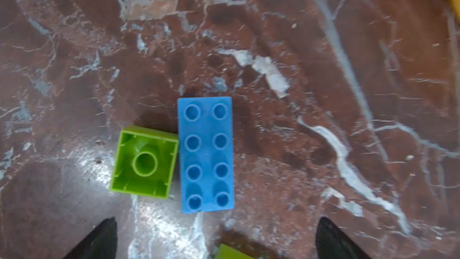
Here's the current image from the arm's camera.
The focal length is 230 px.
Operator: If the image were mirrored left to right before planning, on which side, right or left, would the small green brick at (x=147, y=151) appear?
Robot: Right.
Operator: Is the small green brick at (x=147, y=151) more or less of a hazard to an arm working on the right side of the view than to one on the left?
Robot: Less.
